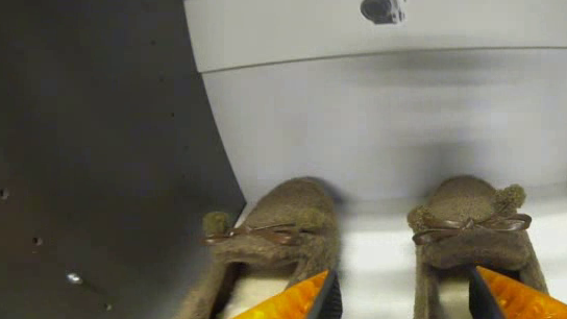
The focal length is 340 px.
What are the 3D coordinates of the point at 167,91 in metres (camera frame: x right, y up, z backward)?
(-0.091, 0.055, -0.245)

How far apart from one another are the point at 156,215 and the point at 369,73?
0.19m

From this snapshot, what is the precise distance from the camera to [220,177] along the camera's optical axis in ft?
1.04

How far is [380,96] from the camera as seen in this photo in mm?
247

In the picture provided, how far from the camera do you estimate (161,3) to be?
224 mm

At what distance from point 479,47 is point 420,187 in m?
0.15

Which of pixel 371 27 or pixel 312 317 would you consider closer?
pixel 312 317

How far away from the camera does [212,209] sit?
298 mm

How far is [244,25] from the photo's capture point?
247 millimetres

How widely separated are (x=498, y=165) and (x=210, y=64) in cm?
26.7

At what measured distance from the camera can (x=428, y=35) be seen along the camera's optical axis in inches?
8.25

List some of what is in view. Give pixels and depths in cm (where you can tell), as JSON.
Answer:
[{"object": "white shelf", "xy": [380, 267], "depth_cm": 24.1}, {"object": "shoe cabinet", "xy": [68, 163]}]

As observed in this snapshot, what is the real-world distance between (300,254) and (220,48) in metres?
0.19

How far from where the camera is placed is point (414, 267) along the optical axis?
230 mm

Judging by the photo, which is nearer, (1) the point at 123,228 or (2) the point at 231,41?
(1) the point at 123,228

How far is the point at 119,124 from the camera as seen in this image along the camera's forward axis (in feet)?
0.65

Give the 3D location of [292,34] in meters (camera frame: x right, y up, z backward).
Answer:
(0.002, 0.105, -0.241)
